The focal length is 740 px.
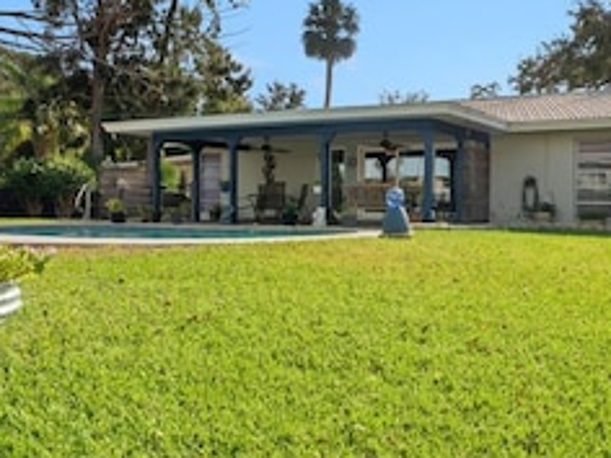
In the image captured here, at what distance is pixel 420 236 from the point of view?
1197 cm

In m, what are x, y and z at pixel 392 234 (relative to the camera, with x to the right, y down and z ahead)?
(1.45, 0.08, 11.89)

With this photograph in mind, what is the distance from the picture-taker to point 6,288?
18.8 ft

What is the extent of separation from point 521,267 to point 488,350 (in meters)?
3.47

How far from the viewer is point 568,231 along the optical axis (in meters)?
14.1

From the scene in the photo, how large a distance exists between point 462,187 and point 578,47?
12.9 meters

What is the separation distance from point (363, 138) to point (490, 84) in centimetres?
2934

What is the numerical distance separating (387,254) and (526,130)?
9.30 meters

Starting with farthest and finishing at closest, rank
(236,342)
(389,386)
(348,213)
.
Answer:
(348,213)
(236,342)
(389,386)

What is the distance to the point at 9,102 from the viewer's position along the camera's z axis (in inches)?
1057

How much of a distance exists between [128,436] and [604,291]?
4365 millimetres

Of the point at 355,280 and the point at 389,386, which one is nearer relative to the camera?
the point at 389,386

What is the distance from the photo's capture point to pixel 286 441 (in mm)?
3516

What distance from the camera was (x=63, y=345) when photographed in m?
5.09

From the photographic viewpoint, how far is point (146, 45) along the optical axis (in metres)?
29.8

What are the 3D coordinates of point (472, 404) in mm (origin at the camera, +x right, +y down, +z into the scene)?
(867, 899, 3715)

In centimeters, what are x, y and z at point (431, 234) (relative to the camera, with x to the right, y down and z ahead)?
(221, 8, 1259)

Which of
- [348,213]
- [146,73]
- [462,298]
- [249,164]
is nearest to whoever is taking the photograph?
[462,298]

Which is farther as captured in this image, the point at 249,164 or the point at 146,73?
the point at 146,73

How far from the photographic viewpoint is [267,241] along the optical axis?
10759mm

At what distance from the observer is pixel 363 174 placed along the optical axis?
2148 cm

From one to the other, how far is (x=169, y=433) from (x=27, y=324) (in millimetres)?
2260

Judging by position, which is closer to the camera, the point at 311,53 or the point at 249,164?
the point at 249,164
